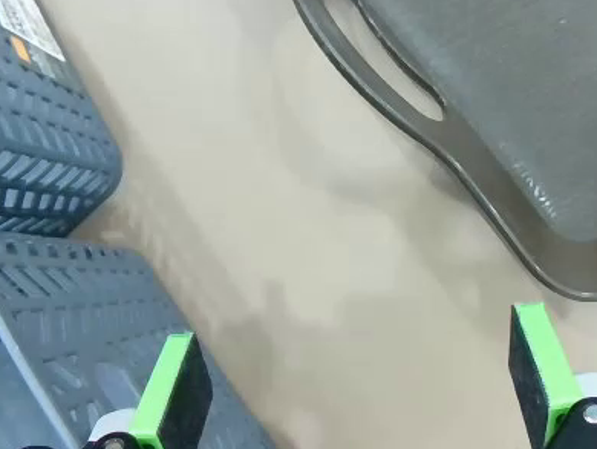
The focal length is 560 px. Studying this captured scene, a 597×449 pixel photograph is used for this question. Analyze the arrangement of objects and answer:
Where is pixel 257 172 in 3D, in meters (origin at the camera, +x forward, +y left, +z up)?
(0.259, 0.019, 0.024)

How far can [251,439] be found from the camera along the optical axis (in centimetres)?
23.9

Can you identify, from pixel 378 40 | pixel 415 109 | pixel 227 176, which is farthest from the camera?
pixel 227 176

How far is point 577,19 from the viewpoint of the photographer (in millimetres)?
219

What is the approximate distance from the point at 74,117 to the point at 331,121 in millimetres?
121

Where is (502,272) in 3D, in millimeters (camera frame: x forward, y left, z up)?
(232, -89, -22)

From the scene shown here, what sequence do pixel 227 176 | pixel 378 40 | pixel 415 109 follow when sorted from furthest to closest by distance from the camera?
pixel 227 176 > pixel 378 40 > pixel 415 109

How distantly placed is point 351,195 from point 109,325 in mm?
118

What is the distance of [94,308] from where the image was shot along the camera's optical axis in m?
0.20

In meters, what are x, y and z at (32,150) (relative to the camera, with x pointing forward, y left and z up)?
(0.199, 0.104, 0.027)

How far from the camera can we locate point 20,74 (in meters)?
0.21

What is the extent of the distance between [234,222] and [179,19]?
0.11m

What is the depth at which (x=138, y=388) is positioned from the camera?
18.8 centimetres

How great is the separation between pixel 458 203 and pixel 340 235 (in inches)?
2.14

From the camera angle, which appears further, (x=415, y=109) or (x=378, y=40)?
(x=378, y=40)

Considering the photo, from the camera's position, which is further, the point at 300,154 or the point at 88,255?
the point at 300,154

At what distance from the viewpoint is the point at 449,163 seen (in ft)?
0.69

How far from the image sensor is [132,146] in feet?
0.90

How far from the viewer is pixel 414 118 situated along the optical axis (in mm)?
210

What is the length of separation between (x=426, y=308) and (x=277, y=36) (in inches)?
5.72

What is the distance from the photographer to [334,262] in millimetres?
250

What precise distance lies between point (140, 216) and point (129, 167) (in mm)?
26

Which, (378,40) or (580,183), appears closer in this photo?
(580,183)
